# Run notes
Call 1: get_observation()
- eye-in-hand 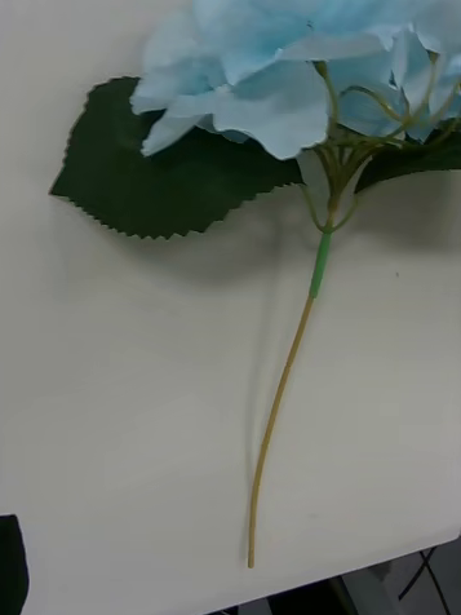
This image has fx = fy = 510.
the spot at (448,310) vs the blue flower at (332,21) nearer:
The blue flower at (332,21)
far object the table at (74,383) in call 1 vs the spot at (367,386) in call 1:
The spot at (367,386) in call 1
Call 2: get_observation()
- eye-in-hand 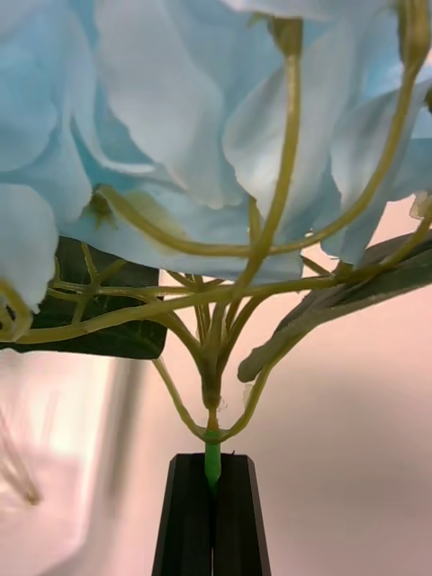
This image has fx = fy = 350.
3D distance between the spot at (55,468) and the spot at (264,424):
20.3 centimetres
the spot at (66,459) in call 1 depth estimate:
23.5 centimetres
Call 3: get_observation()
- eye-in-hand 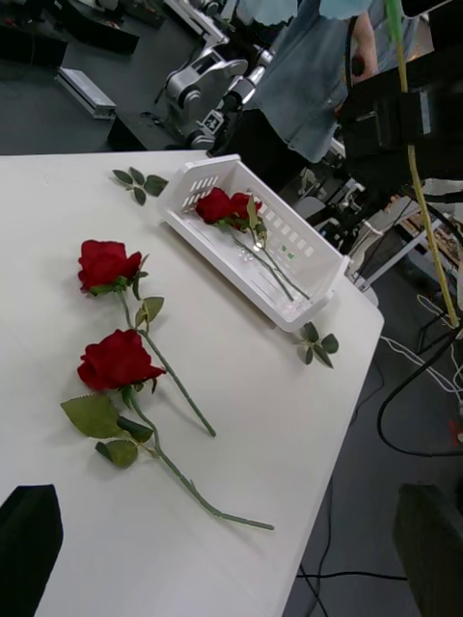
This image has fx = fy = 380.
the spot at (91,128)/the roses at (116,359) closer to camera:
The roses at (116,359)
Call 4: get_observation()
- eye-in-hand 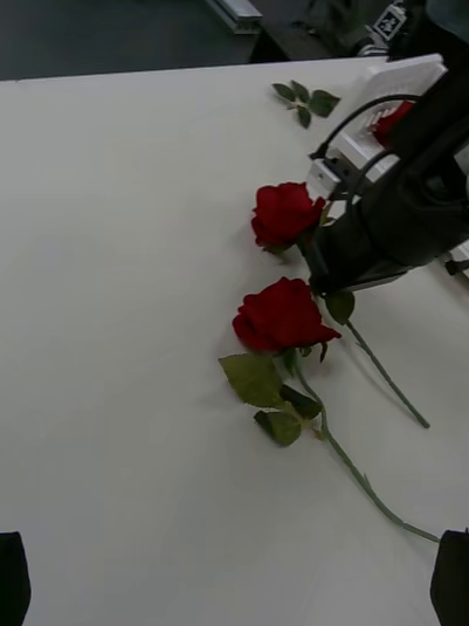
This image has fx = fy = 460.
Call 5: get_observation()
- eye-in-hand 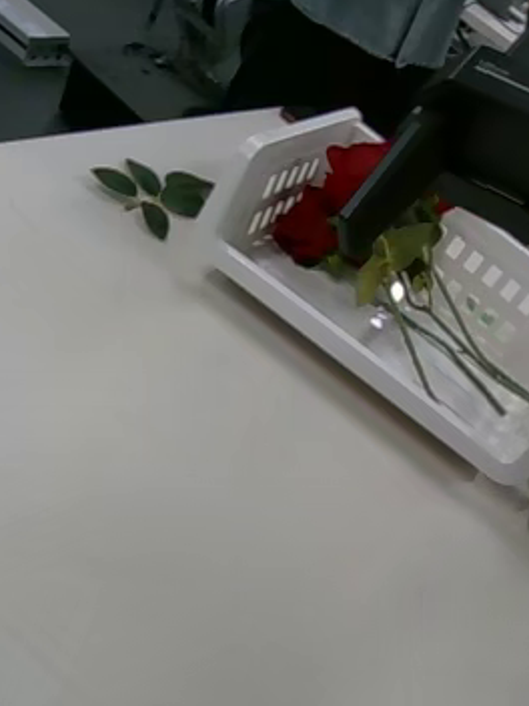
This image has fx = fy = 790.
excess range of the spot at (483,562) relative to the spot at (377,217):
28.7 centimetres
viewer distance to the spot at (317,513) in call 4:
38.4 centimetres
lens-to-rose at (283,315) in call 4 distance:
41.3 centimetres
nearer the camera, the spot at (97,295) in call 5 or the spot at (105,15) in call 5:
The spot at (97,295) in call 5
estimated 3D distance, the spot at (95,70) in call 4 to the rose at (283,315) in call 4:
182.4 centimetres
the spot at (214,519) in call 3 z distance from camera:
43.0 centimetres
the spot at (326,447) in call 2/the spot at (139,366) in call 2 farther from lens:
The spot at (139,366) in call 2
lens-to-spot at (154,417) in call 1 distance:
24.2 centimetres
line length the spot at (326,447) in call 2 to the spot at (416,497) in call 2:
7.5 centimetres
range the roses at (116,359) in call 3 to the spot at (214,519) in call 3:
21.5 centimetres
